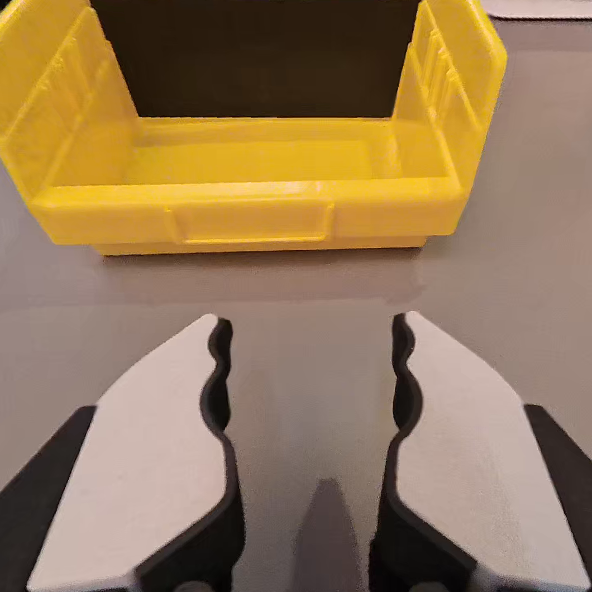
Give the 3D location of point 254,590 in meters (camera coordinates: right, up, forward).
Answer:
(-0.015, -0.107, 0.151)

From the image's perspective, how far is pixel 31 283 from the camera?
0.847ft

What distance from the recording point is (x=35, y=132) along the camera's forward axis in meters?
0.226

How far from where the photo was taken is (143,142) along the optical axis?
0.338 m

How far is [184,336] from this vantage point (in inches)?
4.48

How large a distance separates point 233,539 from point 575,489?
0.057m

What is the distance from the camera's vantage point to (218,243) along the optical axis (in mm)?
238

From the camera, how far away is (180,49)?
31.5 centimetres

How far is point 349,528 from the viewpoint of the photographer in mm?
163

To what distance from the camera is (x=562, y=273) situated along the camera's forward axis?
245 millimetres

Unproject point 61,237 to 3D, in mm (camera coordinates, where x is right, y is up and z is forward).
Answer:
(-116, 26, 235)

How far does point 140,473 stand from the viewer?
2.91 inches

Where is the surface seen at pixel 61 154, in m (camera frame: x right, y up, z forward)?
(-0.118, 0.068, 0.245)
